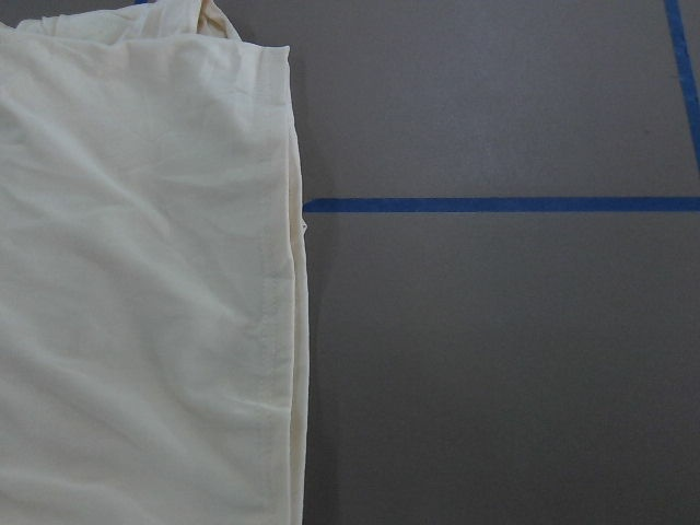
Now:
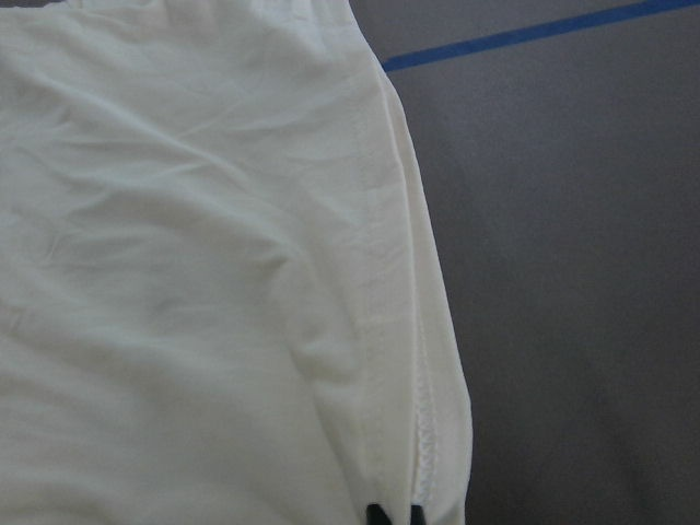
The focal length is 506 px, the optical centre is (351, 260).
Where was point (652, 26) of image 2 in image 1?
[536, 225]
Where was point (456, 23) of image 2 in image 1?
[376, 179]
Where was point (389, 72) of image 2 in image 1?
[309, 215]
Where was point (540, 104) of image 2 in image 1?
[425, 279]
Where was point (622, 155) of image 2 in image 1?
[476, 344]
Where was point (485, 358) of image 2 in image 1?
[322, 501]
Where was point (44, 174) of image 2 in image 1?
out of view
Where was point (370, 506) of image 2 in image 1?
out of view
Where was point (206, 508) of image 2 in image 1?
out of view
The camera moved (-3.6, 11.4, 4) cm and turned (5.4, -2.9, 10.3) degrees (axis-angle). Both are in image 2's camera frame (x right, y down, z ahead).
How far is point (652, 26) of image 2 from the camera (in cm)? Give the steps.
Same point in image 1: (536, 225)
Lens distortion: small
Without the rotation = (536, 225) rotated by (-5.4, 2.9, -10.3) degrees = (559, 237)
Parallax in y = 237 - 26 = 211 px
Pixels from centre = 237 - 260 = -23 px
Depth = (focal length * move down - pixels from centre * move ahead) / parallax = (506 * 11.4 - (-23) * 4) / 211 = (5768.4 - (-92)) / 211 = 5860.4 / 211 = 27.8 cm
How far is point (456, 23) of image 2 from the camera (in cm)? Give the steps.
Same point in image 1: (376, 179)
Lens distortion: small
Without the rotation = (376, 179) rotated by (-5.4, 2.9, -10.3) degrees = (391, 221)
Parallax in y = 221 - 23 = 198 px
Pixels from centre = 221 - 260 = -39 px
Depth = (focal length * move down - pixels from centre * move ahead) / parallax = (506 * 11.4 - (-39) * 4) / 198 = (5768.4 - (-156)) / 198 = 5924.4 / 198 = 29.9 cm
